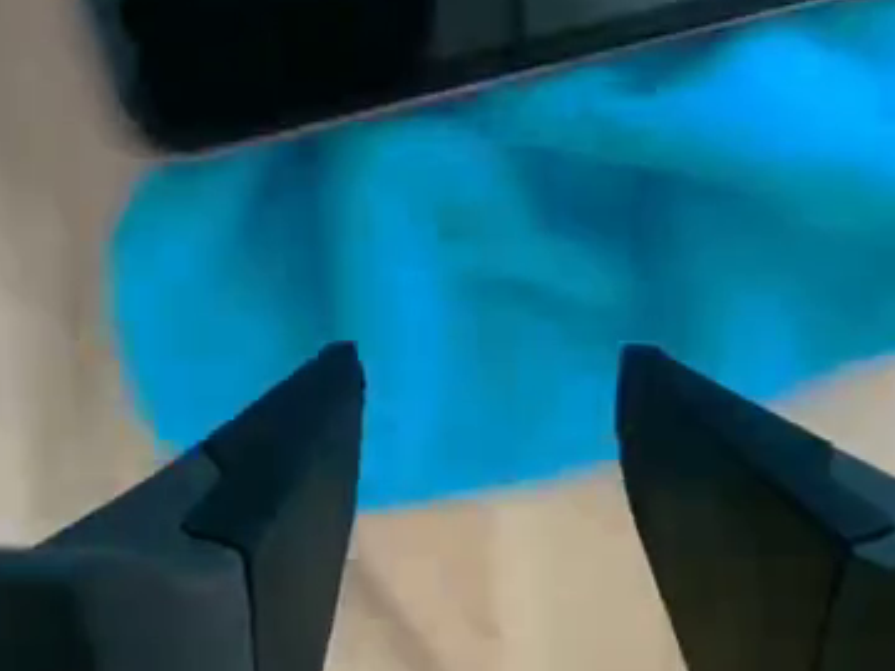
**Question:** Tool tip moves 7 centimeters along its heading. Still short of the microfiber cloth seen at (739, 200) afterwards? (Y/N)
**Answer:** N

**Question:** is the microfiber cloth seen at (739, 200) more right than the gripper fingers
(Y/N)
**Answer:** Y

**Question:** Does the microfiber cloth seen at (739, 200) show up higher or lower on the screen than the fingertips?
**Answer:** higher

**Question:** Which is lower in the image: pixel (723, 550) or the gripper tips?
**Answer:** pixel (723, 550)

